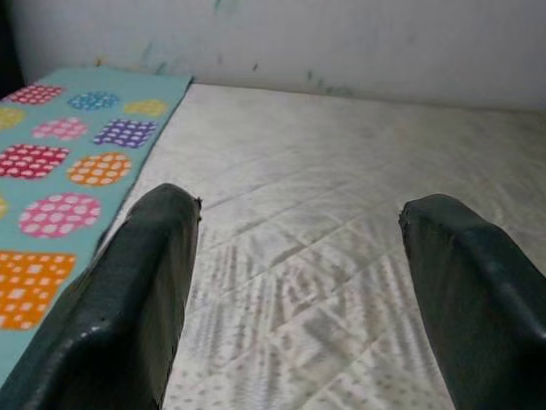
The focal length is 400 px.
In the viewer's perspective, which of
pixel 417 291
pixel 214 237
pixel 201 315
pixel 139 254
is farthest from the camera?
pixel 214 237

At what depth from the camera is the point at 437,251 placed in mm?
85

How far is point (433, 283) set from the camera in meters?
0.088

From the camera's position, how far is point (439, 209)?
9.1cm

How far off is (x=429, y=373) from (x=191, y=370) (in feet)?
0.964

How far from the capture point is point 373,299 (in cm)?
61.3

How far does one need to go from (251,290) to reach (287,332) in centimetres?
8.8

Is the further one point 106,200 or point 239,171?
point 239,171

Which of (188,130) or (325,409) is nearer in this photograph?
(325,409)

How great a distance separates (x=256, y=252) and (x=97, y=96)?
2.486 feet

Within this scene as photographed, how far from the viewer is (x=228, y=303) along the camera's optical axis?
0.582 metres

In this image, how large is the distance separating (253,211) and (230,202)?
0.168ft

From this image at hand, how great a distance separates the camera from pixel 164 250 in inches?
2.78

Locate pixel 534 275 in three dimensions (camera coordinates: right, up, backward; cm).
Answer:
(4.2, -1.1, -6.6)

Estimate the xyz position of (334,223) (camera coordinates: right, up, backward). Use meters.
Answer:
(0.114, -0.034, -0.759)

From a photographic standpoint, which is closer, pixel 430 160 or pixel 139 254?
pixel 139 254

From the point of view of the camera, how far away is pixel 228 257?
65.9 cm

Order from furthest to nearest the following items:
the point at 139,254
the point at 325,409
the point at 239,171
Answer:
the point at 239,171 → the point at 325,409 → the point at 139,254

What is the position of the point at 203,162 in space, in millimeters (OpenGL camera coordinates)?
(-155, 94, -901)

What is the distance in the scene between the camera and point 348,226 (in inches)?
29.71

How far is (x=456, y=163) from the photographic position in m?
1.009

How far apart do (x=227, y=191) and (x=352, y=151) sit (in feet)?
1.195

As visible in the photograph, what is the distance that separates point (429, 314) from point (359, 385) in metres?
0.456
